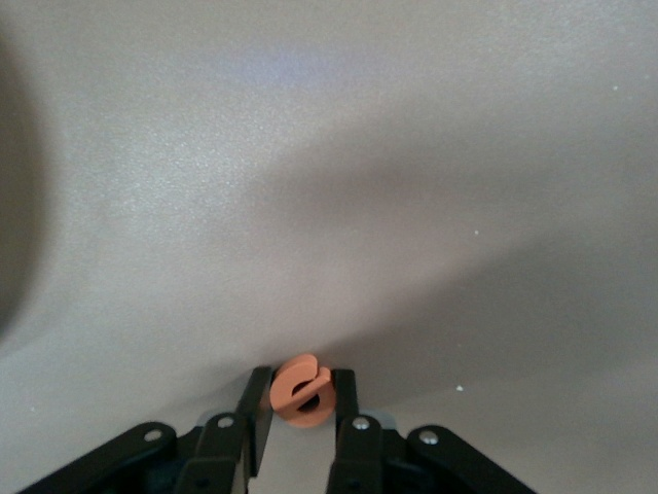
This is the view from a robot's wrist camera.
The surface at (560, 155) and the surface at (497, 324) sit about 65 millimetres from each other.
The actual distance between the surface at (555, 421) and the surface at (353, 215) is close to 116 millimetres.
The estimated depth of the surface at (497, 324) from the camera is 150 millimetres.
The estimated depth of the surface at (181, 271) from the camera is 149 millimetres.
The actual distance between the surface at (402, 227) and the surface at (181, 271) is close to 84 millimetres.
